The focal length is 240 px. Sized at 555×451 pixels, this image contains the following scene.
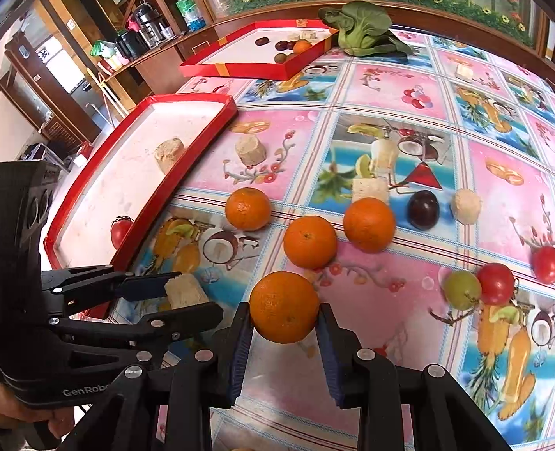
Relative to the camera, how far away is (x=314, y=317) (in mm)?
106

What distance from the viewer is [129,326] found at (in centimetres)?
9.6

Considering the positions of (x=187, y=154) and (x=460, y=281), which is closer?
(x=460, y=281)

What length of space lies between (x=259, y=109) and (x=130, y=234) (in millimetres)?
210

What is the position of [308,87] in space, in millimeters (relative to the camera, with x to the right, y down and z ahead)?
(39, -186, 283)

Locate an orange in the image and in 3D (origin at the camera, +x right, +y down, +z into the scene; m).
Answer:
[284,306], at (0.003, 0.036, 0.102)

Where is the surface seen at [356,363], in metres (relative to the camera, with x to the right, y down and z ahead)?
(0.027, 0.046, 0.068)

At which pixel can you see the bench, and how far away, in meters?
[393, 331], 0.131 meters

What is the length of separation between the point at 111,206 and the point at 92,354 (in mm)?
250

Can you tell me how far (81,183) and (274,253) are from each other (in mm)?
336

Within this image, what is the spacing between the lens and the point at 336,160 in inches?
8.26

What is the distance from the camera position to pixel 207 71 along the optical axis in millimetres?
363

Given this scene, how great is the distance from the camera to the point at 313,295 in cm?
10.9

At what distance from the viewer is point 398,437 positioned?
0.04 meters

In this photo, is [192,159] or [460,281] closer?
[460,281]

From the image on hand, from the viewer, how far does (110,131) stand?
247.0 centimetres

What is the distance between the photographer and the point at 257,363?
0.14 meters

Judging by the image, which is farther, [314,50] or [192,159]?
[314,50]

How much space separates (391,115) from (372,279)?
184 mm
